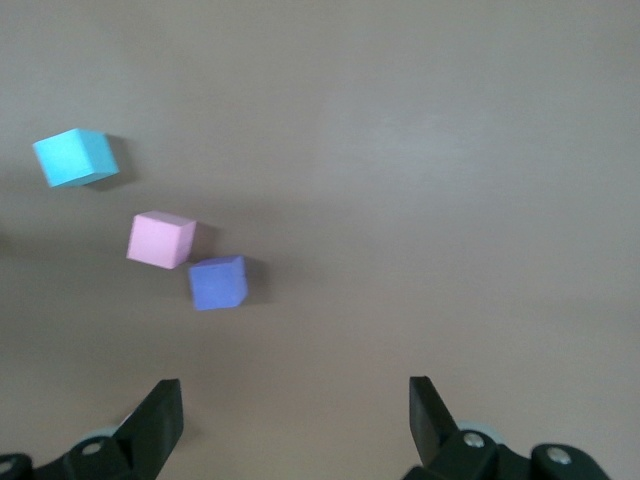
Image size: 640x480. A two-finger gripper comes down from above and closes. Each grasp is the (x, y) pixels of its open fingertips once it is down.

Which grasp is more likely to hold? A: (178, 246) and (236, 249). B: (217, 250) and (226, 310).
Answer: B

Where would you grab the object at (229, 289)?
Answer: [[217, 250], [224, 310]]

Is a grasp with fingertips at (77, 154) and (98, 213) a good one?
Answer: No

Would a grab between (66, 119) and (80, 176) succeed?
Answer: No

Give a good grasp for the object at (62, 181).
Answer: [[70, 127], [91, 189]]

